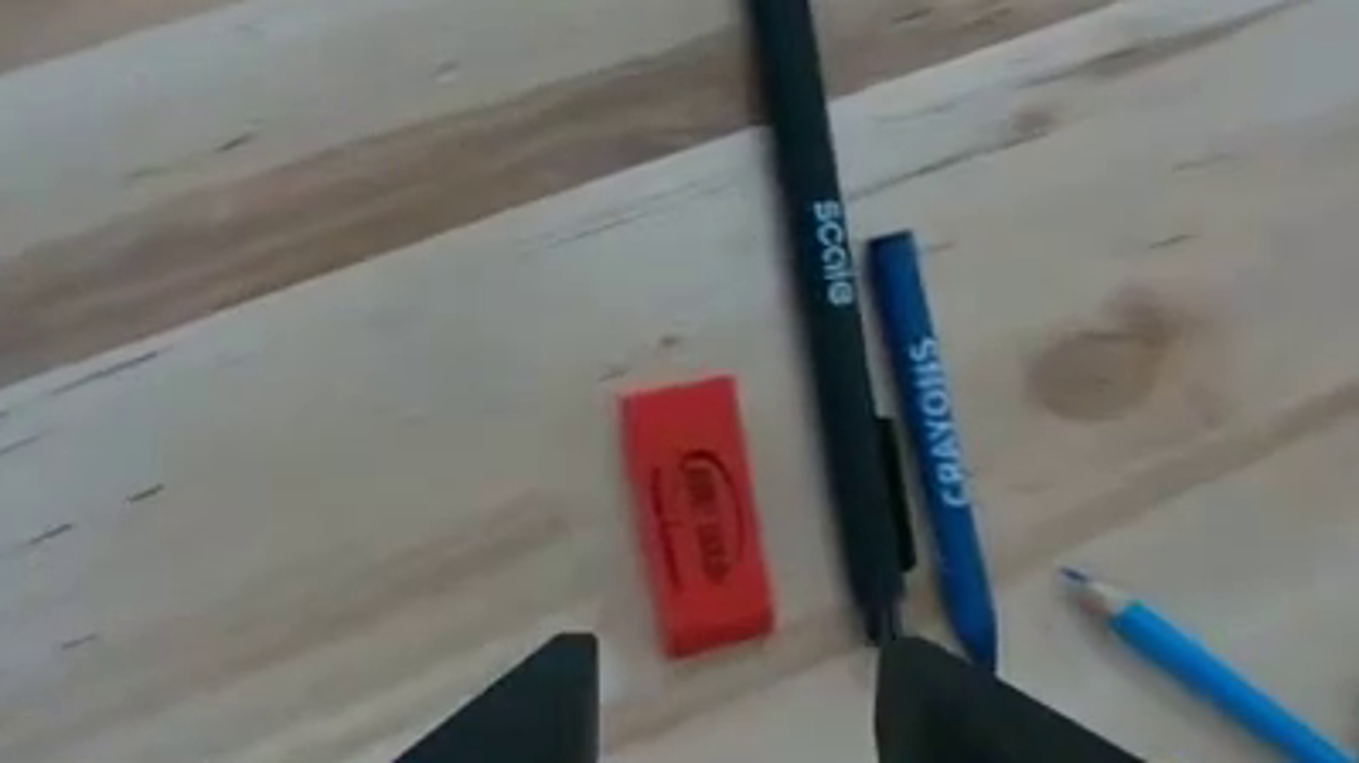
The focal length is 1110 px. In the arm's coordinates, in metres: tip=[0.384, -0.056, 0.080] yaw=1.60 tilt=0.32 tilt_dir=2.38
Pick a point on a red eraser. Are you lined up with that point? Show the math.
Red eraser: at (699, 516)
Spot straight below the gripper: (598, 547)
Error right in the image ≈ 0.018 m
Error up in the image ≈ 0.005 m
Image right, in the arm's axes = (cos(yaw), sin(yaw)) = (cos(1.60), sin(1.60)) = (-0.029, 1.000)
Image up, in the arm's axes = (-sin(yaw), cos(yaw)) = (-1.000, -0.029)
Move = error right · image right + error up · image up = 0.018 · (-0.029, 1.000) + 0.005 · (-1.000, -0.029) = (-0.006, 0.018) m
Goal = tip + move = (0.384, -0.056) + (-0.006, 0.018) = (0.378, -0.038) m
Length of the move = √((-0.006)² + 0.018²) = 0.019 m
Lined up (within 0.02 m)? 0.019 < 0.02, so yes
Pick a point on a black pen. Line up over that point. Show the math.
Black pen: at (798, 219)
Spot straight below the gripper: (598, 547)
Error right in the image ≈ 0.036 m
Error up in the image ≈ 0.057 m
Image right, in the arm's axes = (cos(yaw), sin(yaw)) = (cos(1.60), sin(1.60)) = (-0.029, 1.000)
Image up, in the arm's axes = (-sin(yaw), cos(yaw)) = (-1.000, -0.029)
Move = error right · image right + error up · image up = 0.036 · (-0.029, 1.000) + 0.057 · (-1.000, -0.029) = (-0.058, 0.034) m
Goal = tip + move = (0.384, -0.056) + (-0.058, 0.034) = (0.326, -0.022) m
Length of the move = √((-0.058)² + 0.034²) = 0.067 m
Already lined up (within 0.02 m)? 0.067 ≥ 0.02, so no
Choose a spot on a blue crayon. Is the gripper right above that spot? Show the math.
Blue crayon: at (928, 447)
Spot straight below the gripper: (598, 547)
Error right in the image ≈ 0.061 m
Error up in the image ≈ 0.017 m
Image right, in the arm's axes = (cos(yaw), sin(yaw)) = (cos(1.60), sin(1.60)) = (-0.029, 1.000)
Image up, in the arm's axes = (-sin(yaw), cos(yaw)) = (-1.000, -0.029)
Move = error right · image right + error up · image up = 0.061 · (-0.029, 1.000) + 0.017 · (-1.000, -0.029) = (-0.019, 0.061) m
Goal = tip + move = (0.384, -0.056) + (-0.019, 0.061) = (0.365, 0.005) m
Length of the move = √((-0.019)² + 0.061²) = 0.064 m
Lined up (within 0.02 m)? 0.064 ≥ 0.02, so no
